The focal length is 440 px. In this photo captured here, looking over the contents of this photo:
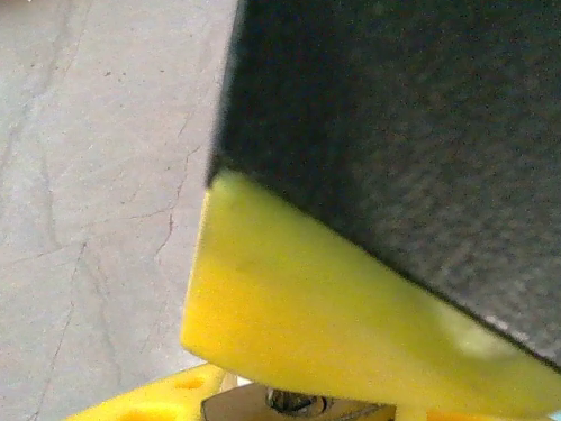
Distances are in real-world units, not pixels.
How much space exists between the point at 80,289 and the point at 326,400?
235mm

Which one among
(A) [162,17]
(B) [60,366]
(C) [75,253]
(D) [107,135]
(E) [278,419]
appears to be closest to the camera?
(E) [278,419]

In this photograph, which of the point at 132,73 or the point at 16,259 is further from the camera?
the point at 132,73

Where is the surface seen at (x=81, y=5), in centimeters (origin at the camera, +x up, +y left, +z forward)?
(15.1, 14.6, 32.9)

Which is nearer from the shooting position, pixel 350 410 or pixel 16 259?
pixel 350 410

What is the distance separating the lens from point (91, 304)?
25.9 centimetres

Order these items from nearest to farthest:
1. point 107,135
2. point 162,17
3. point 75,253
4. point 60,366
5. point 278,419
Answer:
point 278,419 < point 60,366 < point 75,253 < point 107,135 < point 162,17

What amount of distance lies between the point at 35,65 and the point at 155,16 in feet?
0.30

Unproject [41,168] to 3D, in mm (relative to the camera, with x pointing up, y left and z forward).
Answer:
(27, 155, 289)

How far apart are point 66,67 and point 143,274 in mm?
161

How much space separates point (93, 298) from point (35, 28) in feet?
0.68

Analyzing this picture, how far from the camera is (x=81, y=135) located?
0.968 ft

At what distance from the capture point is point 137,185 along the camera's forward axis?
11.04 inches

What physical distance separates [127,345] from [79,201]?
0.10 meters

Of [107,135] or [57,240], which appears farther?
[107,135]

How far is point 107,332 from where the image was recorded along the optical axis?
0.832 feet

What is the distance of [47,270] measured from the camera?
26.8 cm

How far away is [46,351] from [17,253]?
0.06 m

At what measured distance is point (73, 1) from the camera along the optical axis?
330mm

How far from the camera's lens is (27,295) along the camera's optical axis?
10.40 inches

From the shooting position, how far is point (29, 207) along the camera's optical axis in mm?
282

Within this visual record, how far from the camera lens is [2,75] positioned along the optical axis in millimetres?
315

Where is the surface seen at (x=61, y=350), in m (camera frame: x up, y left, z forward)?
(-0.080, 0.125, 0.253)
